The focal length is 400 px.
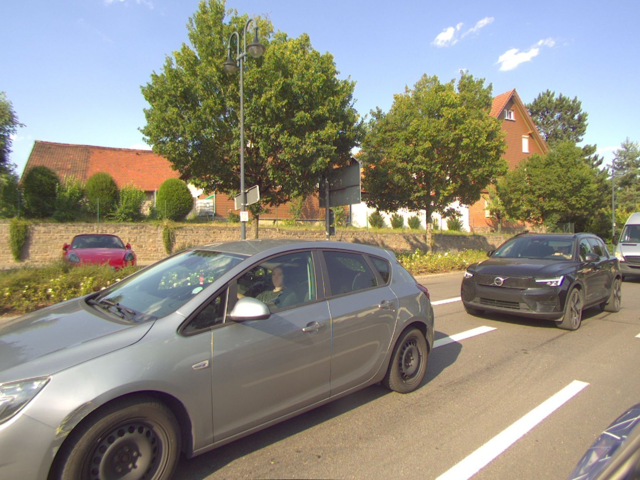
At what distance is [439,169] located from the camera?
63.7 feet

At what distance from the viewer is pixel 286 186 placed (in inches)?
546

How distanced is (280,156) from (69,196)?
1421 cm

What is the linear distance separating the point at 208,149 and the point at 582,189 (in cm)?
2203

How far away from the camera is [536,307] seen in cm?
673

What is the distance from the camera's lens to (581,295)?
23.1 ft

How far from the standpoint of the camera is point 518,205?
25977 millimetres

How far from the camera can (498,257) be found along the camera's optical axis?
25.5 feet

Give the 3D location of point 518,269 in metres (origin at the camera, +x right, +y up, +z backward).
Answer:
(3.33, -0.48, -6.91)

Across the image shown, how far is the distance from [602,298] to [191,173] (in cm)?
1209

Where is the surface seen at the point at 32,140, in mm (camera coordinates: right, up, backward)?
(-28583, 9504, -37748)

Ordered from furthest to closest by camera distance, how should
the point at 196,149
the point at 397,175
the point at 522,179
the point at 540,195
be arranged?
the point at 540,195, the point at 522,179, the point at 397,175, the point at 196,149

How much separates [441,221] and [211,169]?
2536cm

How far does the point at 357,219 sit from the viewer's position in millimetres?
30481

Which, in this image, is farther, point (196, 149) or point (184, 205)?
point (184, 205)

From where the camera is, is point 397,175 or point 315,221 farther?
point 315,221

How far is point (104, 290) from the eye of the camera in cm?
334

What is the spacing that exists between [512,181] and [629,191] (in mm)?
27294

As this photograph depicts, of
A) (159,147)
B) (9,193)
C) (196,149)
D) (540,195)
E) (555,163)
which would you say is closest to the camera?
(196,149)

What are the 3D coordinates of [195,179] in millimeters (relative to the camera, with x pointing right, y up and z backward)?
(-4272, 1991, -13327)

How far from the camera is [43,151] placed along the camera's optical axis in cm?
3663

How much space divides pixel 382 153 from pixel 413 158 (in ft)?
6.28

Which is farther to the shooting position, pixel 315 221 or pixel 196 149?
pixel 315 221
